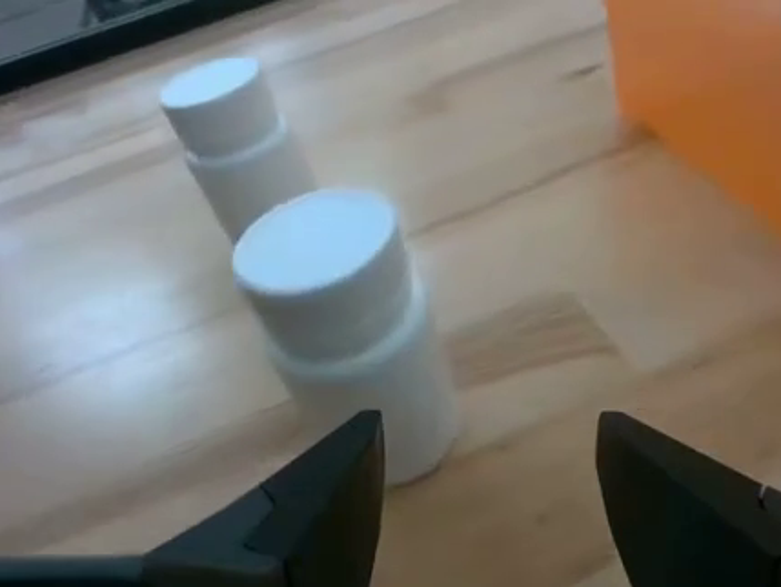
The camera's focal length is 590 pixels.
Query: How wide does the hand have to open to take the cap @ 221,110? Roughly is fine.
Result: 34 mm
Query: Along the viewing direction, how far away is the cap @ 221,110? Roughly is fine.
Result: 188 mm
